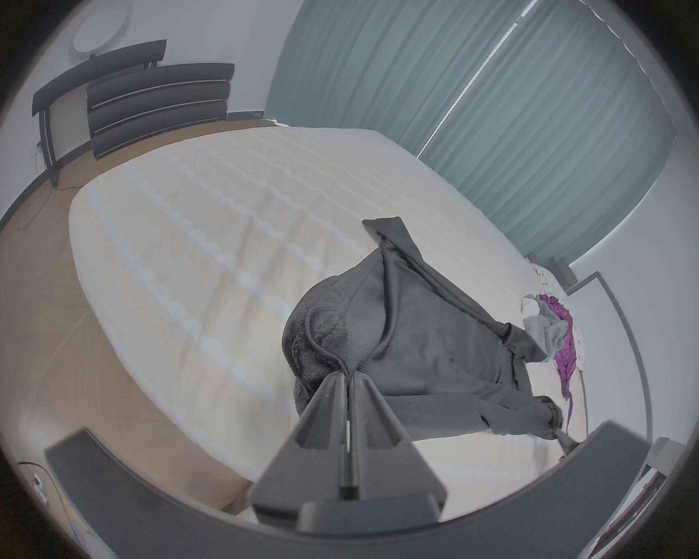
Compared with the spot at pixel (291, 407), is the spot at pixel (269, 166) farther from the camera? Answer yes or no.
yes

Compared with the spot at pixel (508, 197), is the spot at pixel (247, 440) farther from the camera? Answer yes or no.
no

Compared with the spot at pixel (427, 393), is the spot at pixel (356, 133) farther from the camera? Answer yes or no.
yes

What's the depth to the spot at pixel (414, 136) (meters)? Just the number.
1.197

